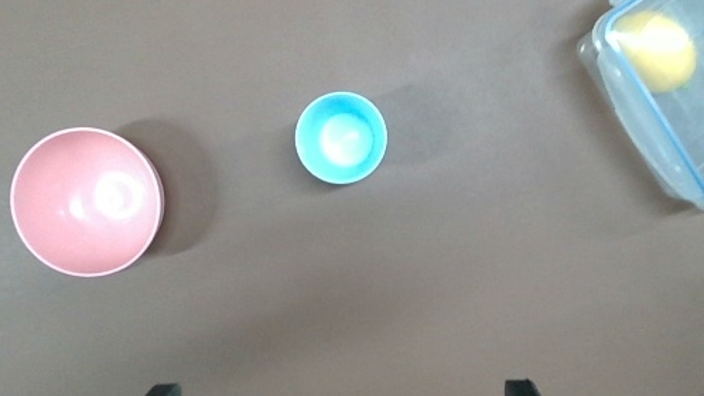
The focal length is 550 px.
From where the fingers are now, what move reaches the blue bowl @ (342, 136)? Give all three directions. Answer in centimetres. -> Move 2.4 cm to the left, 6.7 cm up and 37.5 cm forward.
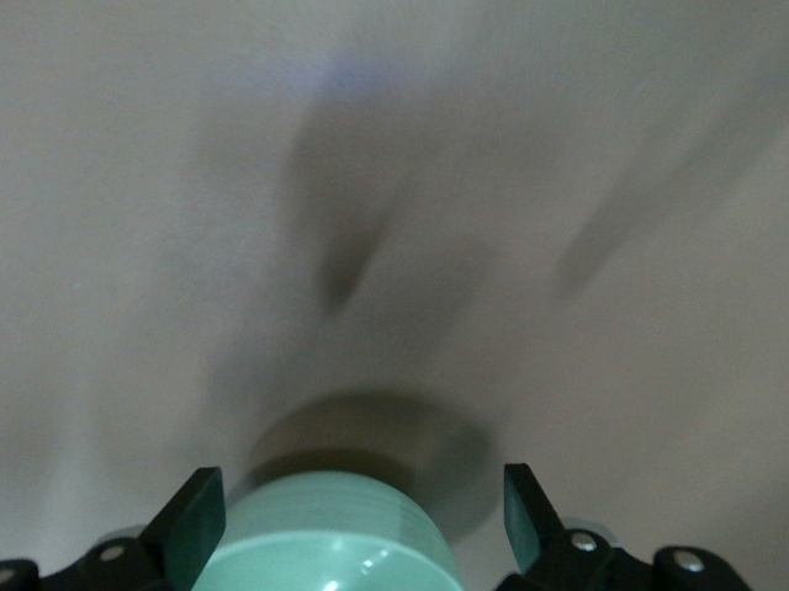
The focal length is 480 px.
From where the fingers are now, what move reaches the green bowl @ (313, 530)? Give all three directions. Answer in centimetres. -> Move 2.1 cm to the left, 3.0 cm down and 1.3 cm forward.
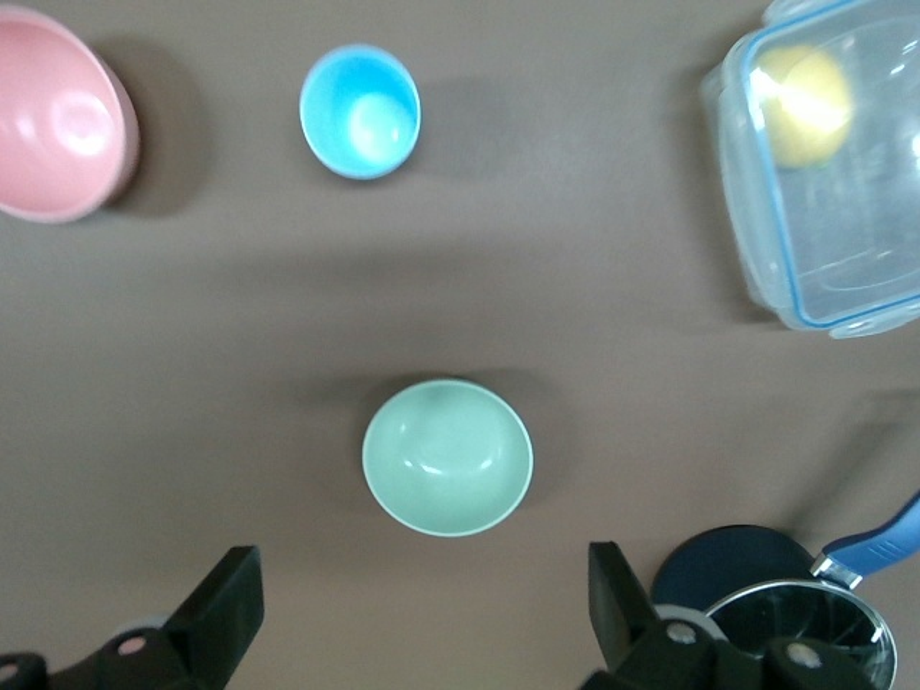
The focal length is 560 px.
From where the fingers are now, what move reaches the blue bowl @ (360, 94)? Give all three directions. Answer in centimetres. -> Move 6.3 cm to the left, 21.6 cm up and 27.1 cm forward.
